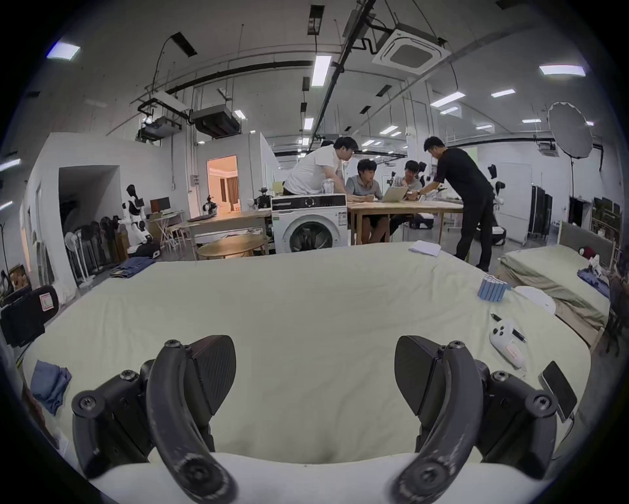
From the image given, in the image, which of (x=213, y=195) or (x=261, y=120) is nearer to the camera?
(x=213, y=195)

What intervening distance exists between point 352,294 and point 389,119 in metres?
8.094

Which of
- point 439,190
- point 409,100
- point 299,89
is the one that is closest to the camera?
point 439,190

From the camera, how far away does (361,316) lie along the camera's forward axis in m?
0.436

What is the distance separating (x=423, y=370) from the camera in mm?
71

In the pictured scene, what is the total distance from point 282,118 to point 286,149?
1.449 metres

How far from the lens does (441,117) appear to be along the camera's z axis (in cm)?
458.3

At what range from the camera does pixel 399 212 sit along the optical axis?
147.0 centimetres

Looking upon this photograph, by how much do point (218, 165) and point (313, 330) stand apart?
6.881m

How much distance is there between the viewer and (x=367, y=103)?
6.419 m

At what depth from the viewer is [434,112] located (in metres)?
4.465

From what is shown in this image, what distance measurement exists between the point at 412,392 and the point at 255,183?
6.341 metres

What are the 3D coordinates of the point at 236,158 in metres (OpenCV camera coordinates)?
(-2.536, -3.039, 5.257)

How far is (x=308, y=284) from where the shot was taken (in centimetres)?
61.5

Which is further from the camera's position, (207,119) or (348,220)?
(207,119)

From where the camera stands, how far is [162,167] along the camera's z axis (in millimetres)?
4021

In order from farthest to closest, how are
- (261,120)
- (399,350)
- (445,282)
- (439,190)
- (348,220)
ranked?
(261,120) → (439,190) → (348,220) → (445,282) → (399,350)

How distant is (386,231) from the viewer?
2.183 meters

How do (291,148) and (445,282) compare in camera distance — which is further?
(291,148)

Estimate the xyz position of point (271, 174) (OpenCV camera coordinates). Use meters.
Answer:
(-1.771, -3.177, 7.066)

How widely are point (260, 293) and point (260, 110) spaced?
8.714 meters

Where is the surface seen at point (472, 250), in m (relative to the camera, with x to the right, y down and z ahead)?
(2.619, -0.022, 2.349)

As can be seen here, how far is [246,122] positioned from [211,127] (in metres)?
3.239
